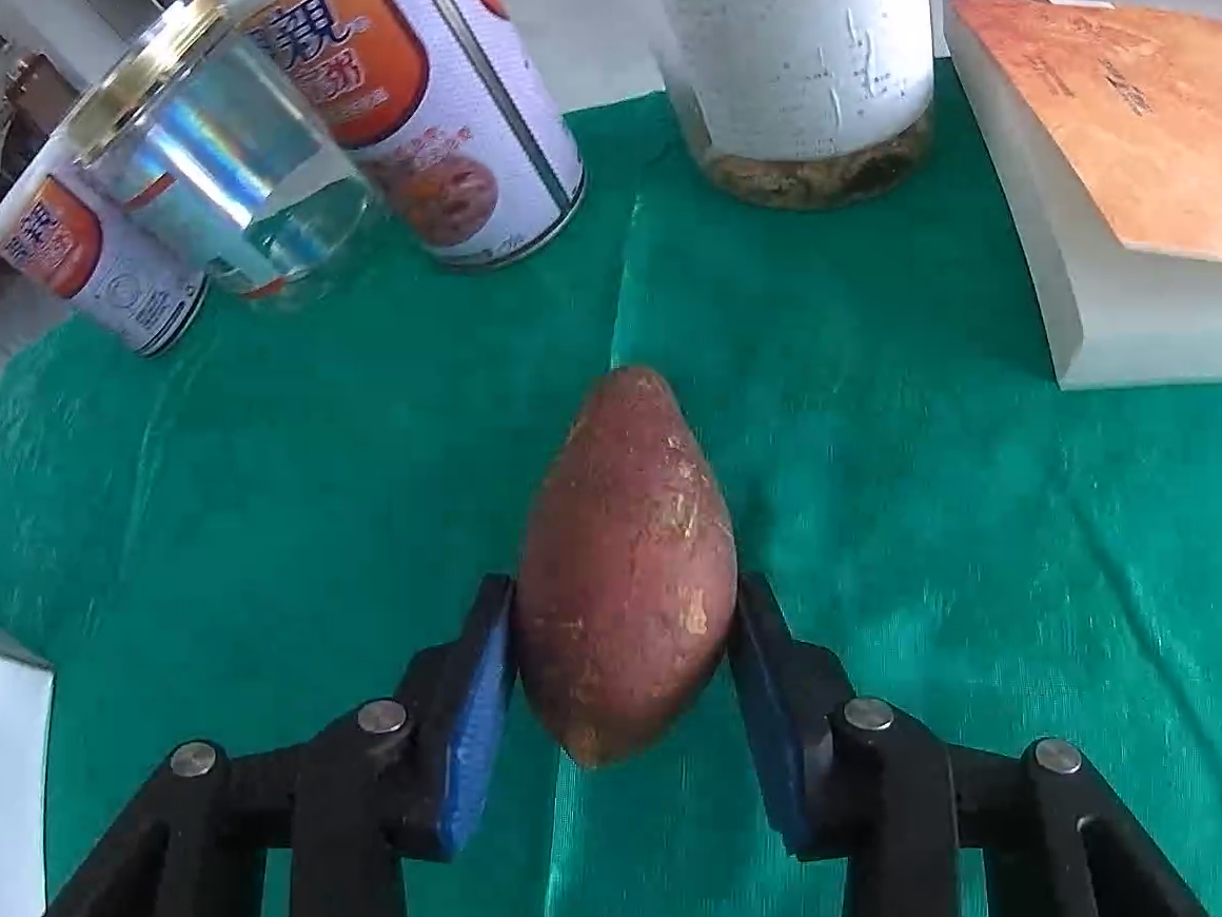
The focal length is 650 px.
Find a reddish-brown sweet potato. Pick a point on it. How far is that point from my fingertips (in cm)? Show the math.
Where the fingertips would meet: at (626, 606), depth ≈ 12.9 cm
Reddish-brown sweet potato: at (625, 579), depth ≈ 10.4 cm
Forward = object depth - fingertip depth = 10.4 - 12.9 = -2.5 cm
Right of the fingertips ≈ 0.0 cm
Down from the fingertips ≈ -1.2 cm
Straight-line distance = sqrt(forward^2 + right^2 + down^2) = sqrt((-2.5)^2 + 0.0^2 + (-1.2)^2) = 2.8 cm
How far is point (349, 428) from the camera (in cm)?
19.2
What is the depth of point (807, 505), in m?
0.135
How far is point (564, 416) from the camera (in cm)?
16.6
